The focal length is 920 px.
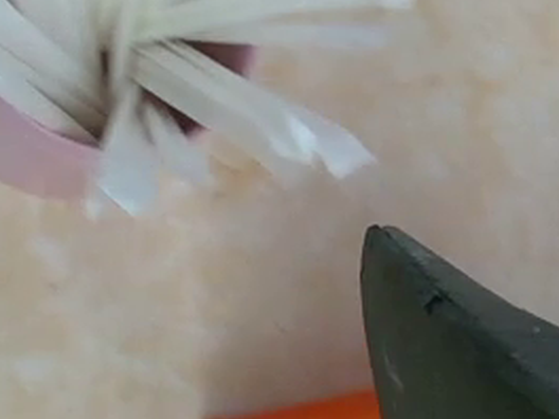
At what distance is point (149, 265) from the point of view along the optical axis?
1.581 ft

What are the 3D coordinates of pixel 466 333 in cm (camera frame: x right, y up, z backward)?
(2.0, -1.3, -10.4)

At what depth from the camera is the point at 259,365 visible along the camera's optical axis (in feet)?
1.647

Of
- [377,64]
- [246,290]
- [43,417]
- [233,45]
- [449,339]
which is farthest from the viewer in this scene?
[377,64]

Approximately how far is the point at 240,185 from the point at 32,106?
8.76 inches

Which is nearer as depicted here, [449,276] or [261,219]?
[449,276]

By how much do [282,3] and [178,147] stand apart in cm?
6.2

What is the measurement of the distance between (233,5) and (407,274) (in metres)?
0.225

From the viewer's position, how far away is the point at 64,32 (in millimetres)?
310

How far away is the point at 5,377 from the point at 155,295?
0.087 m

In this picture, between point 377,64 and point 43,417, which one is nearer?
point 43,417

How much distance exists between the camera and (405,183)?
0.544 m

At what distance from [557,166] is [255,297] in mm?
214

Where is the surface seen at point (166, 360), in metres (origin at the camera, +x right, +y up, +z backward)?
(-0.060, -0.078, -0.482)

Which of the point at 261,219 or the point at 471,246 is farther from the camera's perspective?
the point at 471,246

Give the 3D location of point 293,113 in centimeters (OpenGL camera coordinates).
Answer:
(0.3, 3.0, -28.7)

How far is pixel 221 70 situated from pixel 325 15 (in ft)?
0.136

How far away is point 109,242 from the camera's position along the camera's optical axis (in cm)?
47.5

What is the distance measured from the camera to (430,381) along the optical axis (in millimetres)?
115

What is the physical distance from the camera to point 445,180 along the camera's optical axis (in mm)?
554

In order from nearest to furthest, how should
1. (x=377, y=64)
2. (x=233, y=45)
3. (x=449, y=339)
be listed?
(x=449, y=339) < (x=233, y=45) < (x=377, y=64)

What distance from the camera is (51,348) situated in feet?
1.508

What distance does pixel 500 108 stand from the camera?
1.880 ft
